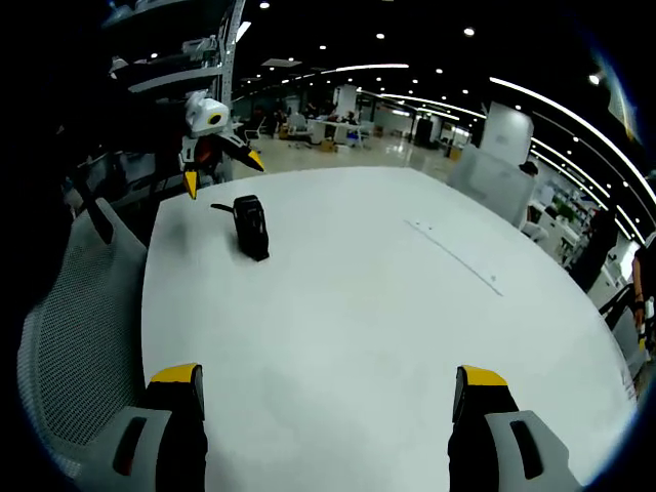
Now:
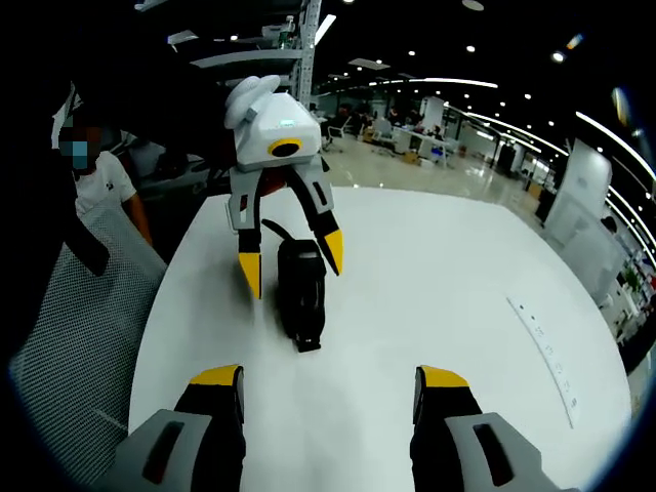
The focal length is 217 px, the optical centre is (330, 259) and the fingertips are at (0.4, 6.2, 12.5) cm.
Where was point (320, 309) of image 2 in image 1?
[264, 233]
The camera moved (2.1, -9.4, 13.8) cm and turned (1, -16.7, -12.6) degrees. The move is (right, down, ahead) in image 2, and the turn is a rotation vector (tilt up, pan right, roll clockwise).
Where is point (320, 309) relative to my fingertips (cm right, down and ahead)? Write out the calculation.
In image 1: (264, 233)
Lens distortion: small
Corrected for the turn = (264, 233) rotated by (-1, 16.7, 12.6) degrees = (335, 231)
Parallax in y = 231 - 309 = -78 px
Pixels from centre = 231 - 259 = -28 px
Depth = (focal length * move down - pixels from centre * move ahead) / parallax = (217 * (-9.4) - (-28) * 13.8) / (-78) = (-2039.8 - (-386.4)) / (-78) = -1653.4 / (-78) = 21.2 cm
Right of the camera = (x - centre x) * depth / focal length = (320 - 330) * 21.2 / 217 = -1.0 cm
Down from the camera = (y - centre y) * depth / focal length = (309 - 259) * 21.2 / 217 = 4.9 cm
From the fingertips = (right, down, depth) - fingertips = (-1.0, 4.9, 21.2) - (0.4, 6.2, 12.5) = (-1.4, -1.3, 8.7) cm
Between the fingers? no
